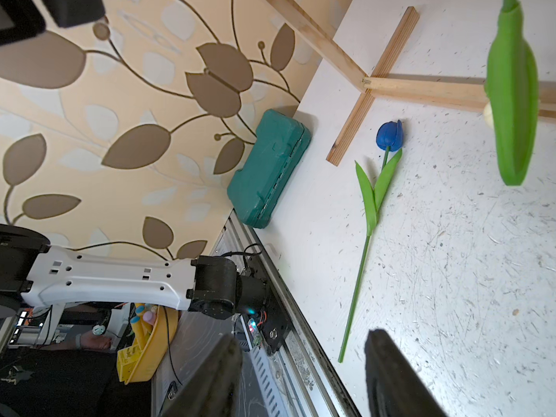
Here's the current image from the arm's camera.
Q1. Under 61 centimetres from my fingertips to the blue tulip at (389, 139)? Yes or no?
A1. Yes.

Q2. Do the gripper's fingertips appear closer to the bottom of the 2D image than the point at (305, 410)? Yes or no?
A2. No.

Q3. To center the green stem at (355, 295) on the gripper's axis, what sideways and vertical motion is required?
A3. Right by 7.7 centimetres; down by 18.2 centimetres.

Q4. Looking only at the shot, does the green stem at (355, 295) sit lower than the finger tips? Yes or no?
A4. No.

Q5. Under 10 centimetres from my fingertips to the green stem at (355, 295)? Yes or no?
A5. No.

